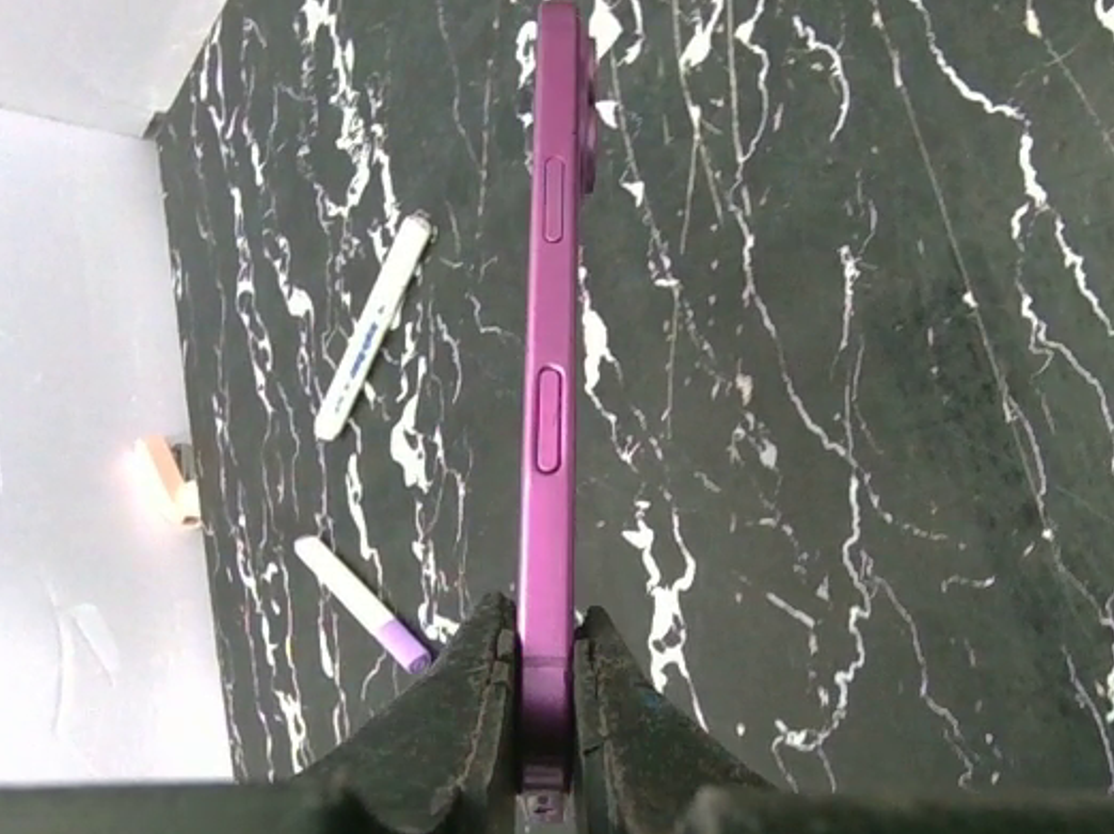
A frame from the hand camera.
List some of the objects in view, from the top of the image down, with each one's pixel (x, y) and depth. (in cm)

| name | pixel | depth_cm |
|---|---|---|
| white marker | [380, 312] | 41.8 |
| small beige block | [173, 491] | 62.8 |
| white marker | [331, 572] | 45.6 |

